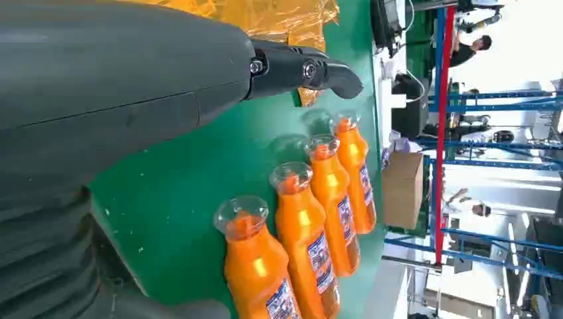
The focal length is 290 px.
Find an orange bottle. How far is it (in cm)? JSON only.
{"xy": [354, 149], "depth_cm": 53.0}
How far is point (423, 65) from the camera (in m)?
1.886
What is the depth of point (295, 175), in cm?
38.4
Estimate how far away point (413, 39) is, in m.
1.878
